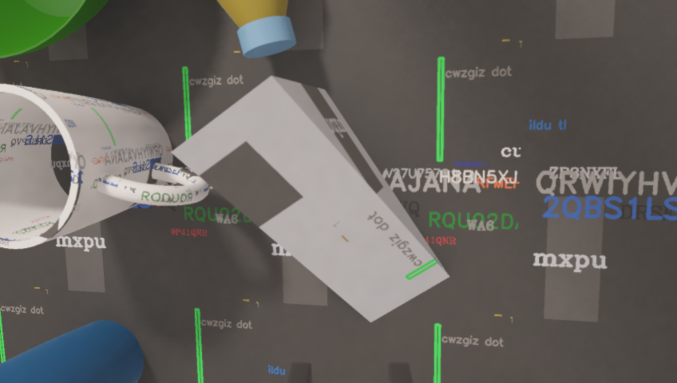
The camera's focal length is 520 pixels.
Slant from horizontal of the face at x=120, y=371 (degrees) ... 85 degrees
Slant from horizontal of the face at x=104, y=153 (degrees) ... 87 degrees
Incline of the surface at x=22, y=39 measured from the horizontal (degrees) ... 60 degrees
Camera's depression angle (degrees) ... 76 degrees
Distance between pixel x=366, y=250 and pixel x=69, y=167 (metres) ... 0.197 metres
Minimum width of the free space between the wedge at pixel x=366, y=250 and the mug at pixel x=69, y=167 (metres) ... 0.019 metres
